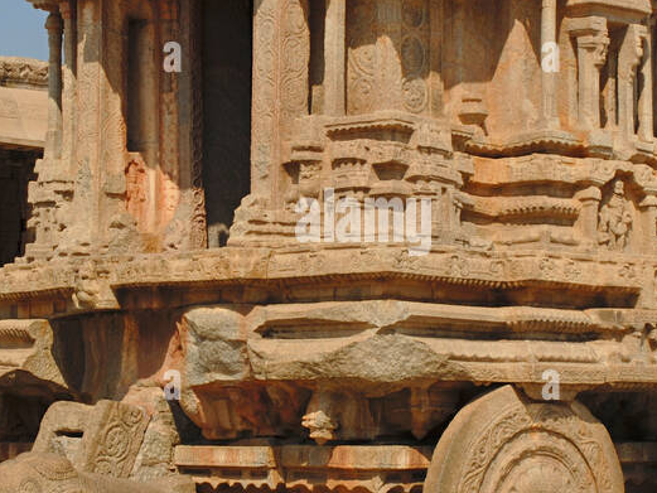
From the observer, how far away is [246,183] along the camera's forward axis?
12.0 metres

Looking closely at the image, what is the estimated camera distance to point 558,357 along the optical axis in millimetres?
9493

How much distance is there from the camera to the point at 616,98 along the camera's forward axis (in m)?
11.5

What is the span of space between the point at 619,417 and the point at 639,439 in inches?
7.4

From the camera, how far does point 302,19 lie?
10438 millimetres

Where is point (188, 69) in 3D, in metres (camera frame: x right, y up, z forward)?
(-0.89, 1.12, 11.58)

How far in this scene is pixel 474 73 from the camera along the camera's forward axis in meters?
11.1

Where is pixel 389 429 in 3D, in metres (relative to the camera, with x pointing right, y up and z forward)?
(0.30, -0.92, 9.05)

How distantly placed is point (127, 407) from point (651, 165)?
3.93m

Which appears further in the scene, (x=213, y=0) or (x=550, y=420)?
(x=213, y=0)

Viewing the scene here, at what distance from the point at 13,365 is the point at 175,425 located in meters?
1.50

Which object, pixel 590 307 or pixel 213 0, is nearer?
pixel 590 307

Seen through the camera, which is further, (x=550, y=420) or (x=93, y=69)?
(x=93, y=69)

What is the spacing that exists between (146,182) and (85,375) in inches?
56.6

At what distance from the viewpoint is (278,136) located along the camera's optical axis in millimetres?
10232

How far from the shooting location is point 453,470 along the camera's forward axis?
8612mm

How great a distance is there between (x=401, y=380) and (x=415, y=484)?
25.6 inches

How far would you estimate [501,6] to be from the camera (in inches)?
441

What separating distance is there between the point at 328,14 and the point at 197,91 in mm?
1616

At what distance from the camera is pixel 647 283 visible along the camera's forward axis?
397 inches

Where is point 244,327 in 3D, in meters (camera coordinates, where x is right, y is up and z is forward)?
(-0.43, -0.42, 9.33)
